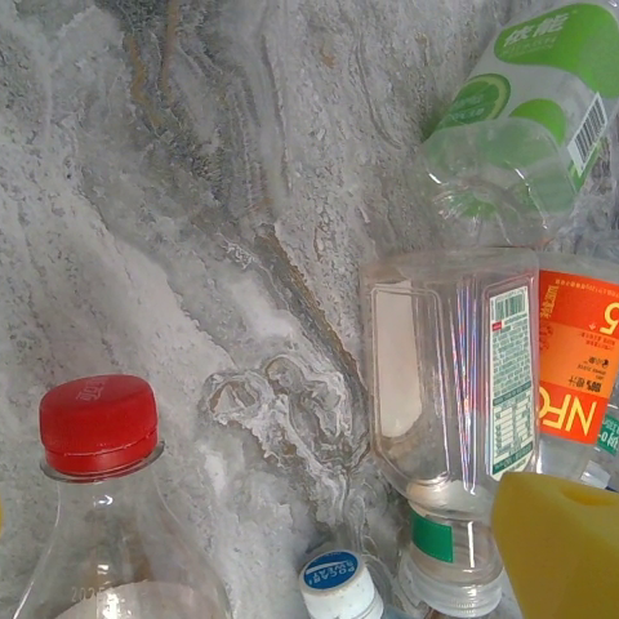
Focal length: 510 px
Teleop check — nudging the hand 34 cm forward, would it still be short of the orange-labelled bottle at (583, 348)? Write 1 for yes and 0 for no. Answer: 0
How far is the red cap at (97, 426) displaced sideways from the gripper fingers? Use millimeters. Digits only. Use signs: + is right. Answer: -36
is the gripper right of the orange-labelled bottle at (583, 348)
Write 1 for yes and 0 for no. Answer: 0
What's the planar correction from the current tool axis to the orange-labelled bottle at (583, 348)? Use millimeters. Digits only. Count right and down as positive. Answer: 158, 45
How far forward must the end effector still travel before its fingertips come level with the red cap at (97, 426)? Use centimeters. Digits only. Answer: 2.9
